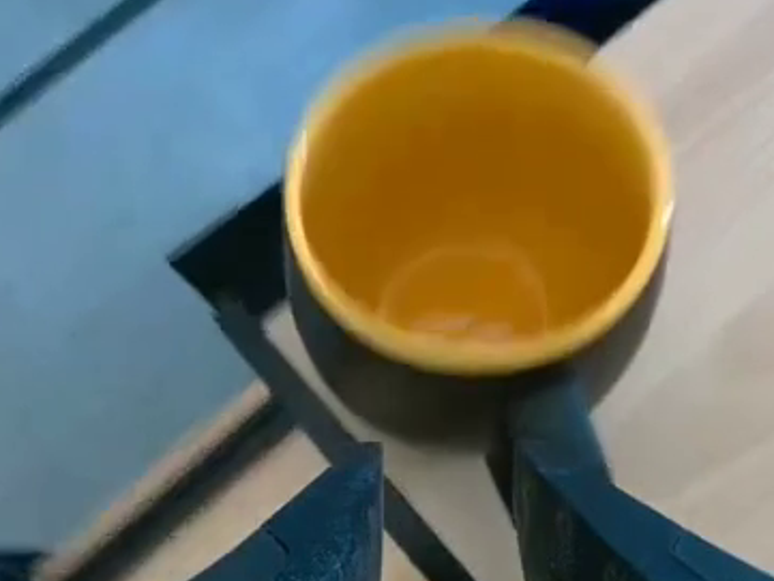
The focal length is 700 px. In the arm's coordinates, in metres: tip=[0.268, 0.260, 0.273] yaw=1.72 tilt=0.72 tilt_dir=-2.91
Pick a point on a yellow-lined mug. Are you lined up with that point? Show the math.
Yellow-lined mug: pixel (477, 219)
Spot straight below the gripper: (443, 536)
Gap right in the image: about 0.014 m
Gap up in the image: about 0.091 m
Image right, in the arm's axes = (cos(yaw), sin(yaw)) = (cos(1.72), sin(1.72)) = (-0.149, 0.989)
Image up, in the arm's axes = (-sin(yaw), cos(yaw)) = (-0.989, -0.149)
Move = gap right * image right + gap up * image up = 0.014 * (-0.149, 0.989) + 0.091 * (-0.989, -0.149) = (-0.092, 0.000) m
Target = tip + move = (0.268, 0.260) + (-0.092, 0.000) = (0.176, 0.260) m
Length of the move = sqrt((-0.092)^2 + 0.000^2) = 0.092 m
Lined up (within 0.02 m)? 0.092 >= 0.02, so no
